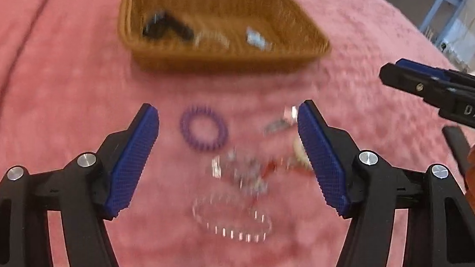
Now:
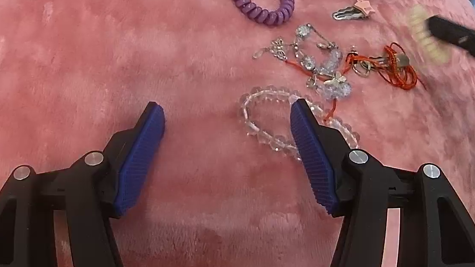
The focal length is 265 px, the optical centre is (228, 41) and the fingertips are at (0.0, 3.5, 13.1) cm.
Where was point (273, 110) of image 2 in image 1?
[212, 207]
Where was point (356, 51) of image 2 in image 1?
[276, 158]
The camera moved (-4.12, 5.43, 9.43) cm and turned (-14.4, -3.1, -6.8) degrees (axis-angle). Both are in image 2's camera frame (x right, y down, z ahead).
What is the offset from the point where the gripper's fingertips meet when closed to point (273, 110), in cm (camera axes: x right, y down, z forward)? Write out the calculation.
Match in image 1: (212, 207)
Lens distortion: too large to triangulate
Depth ≈ 13.5 cm
Right of the camera ≈ 2.4 cm
Down from the camera ≈ 3.7 cm
Offset = (right, down, depth) - fingertips = (2.4, 3.7, 13.5) - (0.0, 3.5, 13.1) = (2.4, 0.2, 0.4) cm
Between the fingers? maybe
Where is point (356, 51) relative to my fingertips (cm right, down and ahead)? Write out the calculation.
Match in image 1: (276, 158)
Lens distortion: too large to triangulate
Depth ≈ 18.8 cm
Right of the camera ≈ 9.9 cm
Down from the camera ≈ 0.8 cm
Offset = (right, down, depth) - fingertips = (9.9, 0.8, 18.8) - (0.0, 3.5, 13.1) = (9.9, -2.7, 5.7) cm
Between the fingers? no
